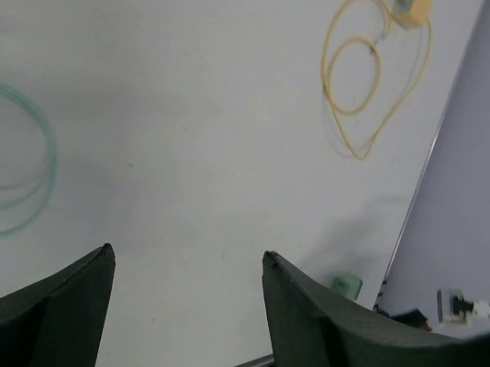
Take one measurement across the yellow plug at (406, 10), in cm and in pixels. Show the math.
Physical size ≈ 4.8 cm
Edge pixels: (393, 10), (429, 10)
Size in pixels = 429 - 393 = 36 px
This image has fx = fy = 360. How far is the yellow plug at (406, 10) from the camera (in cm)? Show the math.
Depth = focal length × physical size / size in pixels = 360 × 4.8 / 36 = 48.0 cm
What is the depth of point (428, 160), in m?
0.700
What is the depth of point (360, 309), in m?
0.087
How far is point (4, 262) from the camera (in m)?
0.284
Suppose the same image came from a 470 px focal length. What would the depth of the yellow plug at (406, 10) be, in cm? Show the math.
Depth = focal length × physical size / size in pixels = 470 × 4.8 / 36 = 62.7 cm
